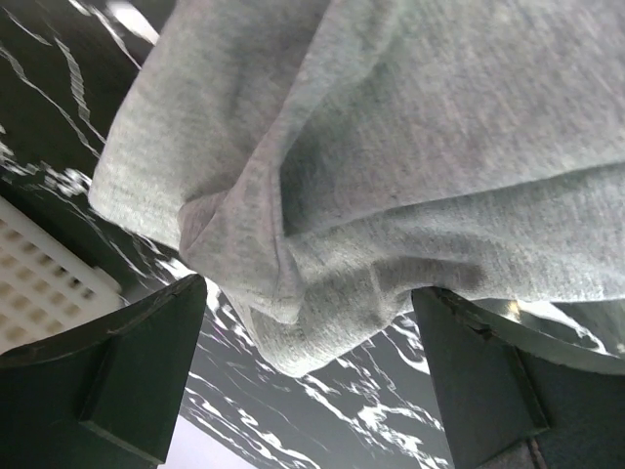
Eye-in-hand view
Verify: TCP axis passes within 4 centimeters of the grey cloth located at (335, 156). No.
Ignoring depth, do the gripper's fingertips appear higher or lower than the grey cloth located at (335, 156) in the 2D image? Lower.
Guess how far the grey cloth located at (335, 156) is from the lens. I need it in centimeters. 11.5 centimeters.
